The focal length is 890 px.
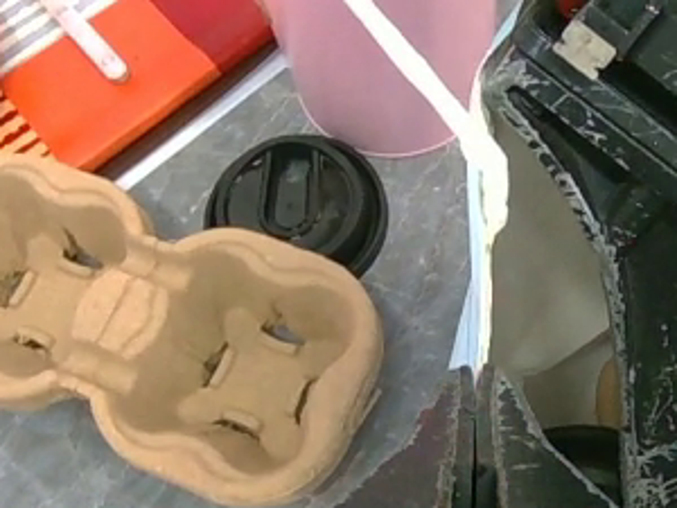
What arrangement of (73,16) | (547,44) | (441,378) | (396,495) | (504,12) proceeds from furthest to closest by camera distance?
(73,16), (504,12), (441,378), (547,44), (396,495)

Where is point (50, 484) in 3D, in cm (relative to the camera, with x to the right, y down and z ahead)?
(-12.6, 10.3, 41.5)

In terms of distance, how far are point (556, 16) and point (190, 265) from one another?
10.01 inches

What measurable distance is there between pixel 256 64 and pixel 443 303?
17.1 cm

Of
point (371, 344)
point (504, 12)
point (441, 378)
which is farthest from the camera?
point (504, 12)

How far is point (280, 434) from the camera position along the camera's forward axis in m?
0.388

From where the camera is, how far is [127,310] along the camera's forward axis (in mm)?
379

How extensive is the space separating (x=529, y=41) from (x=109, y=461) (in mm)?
322

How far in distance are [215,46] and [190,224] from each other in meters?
0.101

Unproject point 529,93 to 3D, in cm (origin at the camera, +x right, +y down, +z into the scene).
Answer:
(3.4, -2.8, 15.4)

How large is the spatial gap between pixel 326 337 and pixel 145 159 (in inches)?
5.89

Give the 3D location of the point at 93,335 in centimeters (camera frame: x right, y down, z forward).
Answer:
(-9.7, 3.3, 37.8)

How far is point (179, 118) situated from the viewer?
483 millimetres

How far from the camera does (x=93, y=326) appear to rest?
14.93 inches

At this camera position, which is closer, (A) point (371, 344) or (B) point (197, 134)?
(A) point (371, 344)

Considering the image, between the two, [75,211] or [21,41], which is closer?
[75,211]

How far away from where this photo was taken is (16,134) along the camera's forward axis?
0.494m

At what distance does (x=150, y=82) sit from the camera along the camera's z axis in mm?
487

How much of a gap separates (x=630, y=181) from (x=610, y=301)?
0.095 feet

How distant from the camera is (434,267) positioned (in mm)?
423

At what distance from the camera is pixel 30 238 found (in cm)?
44.0

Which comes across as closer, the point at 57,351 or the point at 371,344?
the point at 371,344

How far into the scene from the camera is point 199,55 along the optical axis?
488 millimetres
